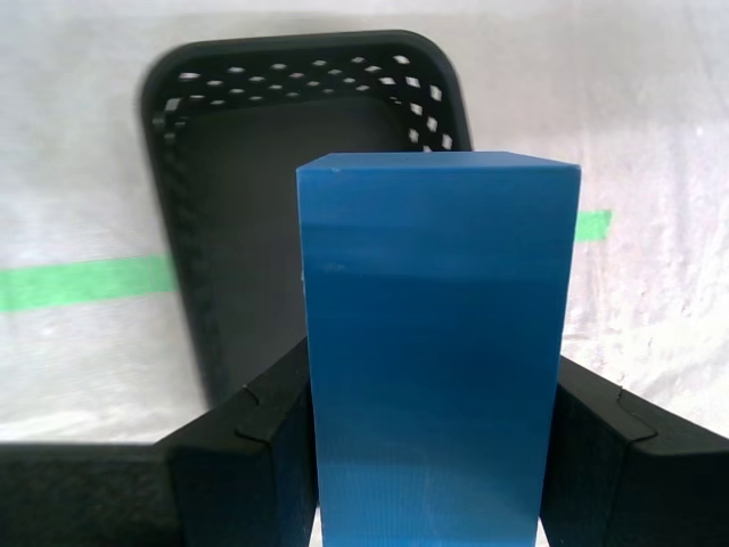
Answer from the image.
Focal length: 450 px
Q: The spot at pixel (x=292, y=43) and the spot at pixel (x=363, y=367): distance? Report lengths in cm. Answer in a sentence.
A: The Euclidean distance from the spot at pixel (x=292, y=43) to the spot at pixel (x=363, y=367) measures 15.9 centimeters.
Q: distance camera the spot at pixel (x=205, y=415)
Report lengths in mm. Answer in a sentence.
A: Looking through the camera, the spot at pixel (x=205, y=415) is about 65 millimeters away.
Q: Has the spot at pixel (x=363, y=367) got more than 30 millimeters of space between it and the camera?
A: yes
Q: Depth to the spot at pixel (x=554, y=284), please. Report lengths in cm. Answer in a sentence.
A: In camera coordinates, the spot at pixel (x=554, y=284) has a depth of 6.8 centimeters.
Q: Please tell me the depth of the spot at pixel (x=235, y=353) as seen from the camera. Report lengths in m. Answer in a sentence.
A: The estimated depth of the spot at pixel (x=235, y=353) from the camera is 0.231 meters.
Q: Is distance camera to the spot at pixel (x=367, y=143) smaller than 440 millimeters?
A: yes
